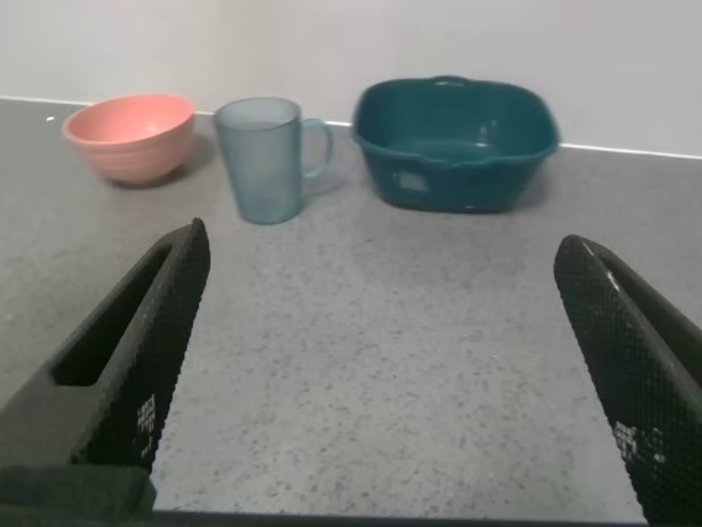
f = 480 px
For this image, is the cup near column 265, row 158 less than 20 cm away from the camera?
no
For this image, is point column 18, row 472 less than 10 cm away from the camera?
yes
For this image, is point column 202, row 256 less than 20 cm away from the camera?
yes
